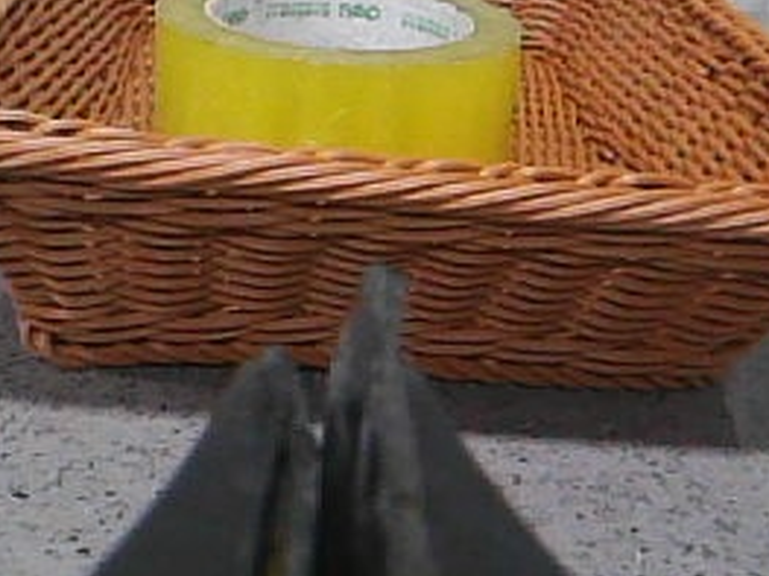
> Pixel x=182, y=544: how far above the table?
Roughly 12.0 centimetres
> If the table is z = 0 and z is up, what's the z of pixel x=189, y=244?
Roughly 4.3 centimetres
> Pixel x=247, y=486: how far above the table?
Roughly 11.9 centimetres
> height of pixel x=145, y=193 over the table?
Roughly 5.7 centimetres
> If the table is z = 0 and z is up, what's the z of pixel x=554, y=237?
Roughly 5.5 centimetres
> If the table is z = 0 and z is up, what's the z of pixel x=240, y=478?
Roughly 11.9 centimetres
